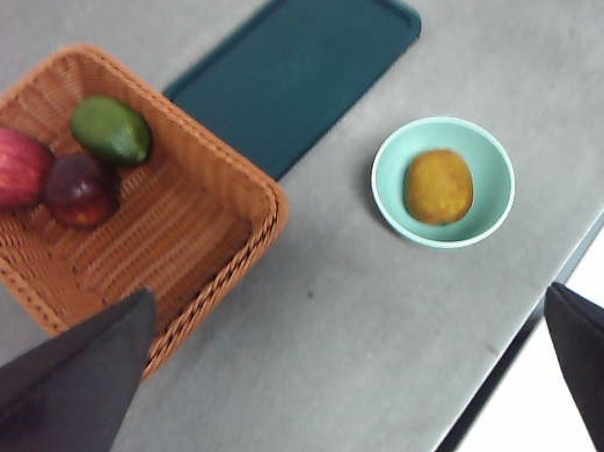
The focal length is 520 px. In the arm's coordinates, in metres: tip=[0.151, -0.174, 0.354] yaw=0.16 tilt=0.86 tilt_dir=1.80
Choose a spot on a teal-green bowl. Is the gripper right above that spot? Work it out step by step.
Teal-green bowl: pixel (441, 132)
Going straight down, the gripper lands at: (388, 416)
Error right in the picture ≈ 0.058 m
Error up in the picture ≈ 0.236 m
Picture right, in the arm's axes = (cos(yaw), sin(yaw)) = (cos(0.16), sin(0.16)) = (0.987, 0.159)
Picture up, in the arm's axes = (-sin(yaw), cos(yaw)) = (-0.159, 0.987)
Move = error right × picture right + error up × picture up = 0.058 × (0.987, 0.159) + 0.236 × (-0.159, 0.987) = (0.020, 0.242) m
Target = tip + move = (0.151, -0.174) + (0.020, 0.242) = (0.171, 0.068) m
Length of the move = √(0.020² + 0.242²) = 0.243 m
Lined up (within 0.02 m)? 0.243 ≥ 0.02, so no
